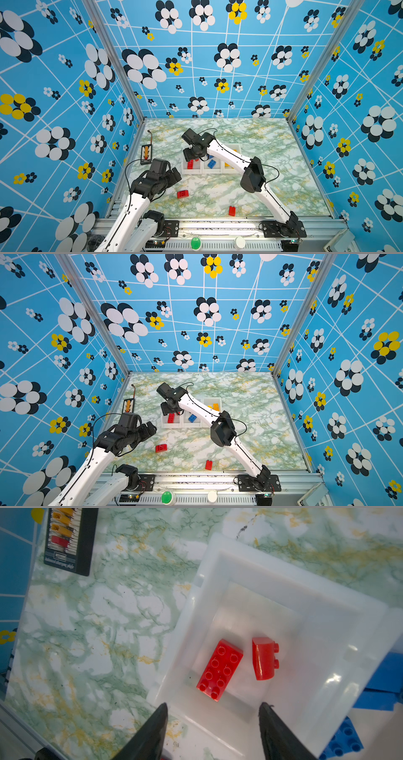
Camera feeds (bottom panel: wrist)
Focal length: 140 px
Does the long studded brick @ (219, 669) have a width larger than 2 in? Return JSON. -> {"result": false}
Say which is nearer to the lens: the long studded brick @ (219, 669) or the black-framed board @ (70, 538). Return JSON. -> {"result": "long studded brick"}
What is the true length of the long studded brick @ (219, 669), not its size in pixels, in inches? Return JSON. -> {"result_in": 2.6}
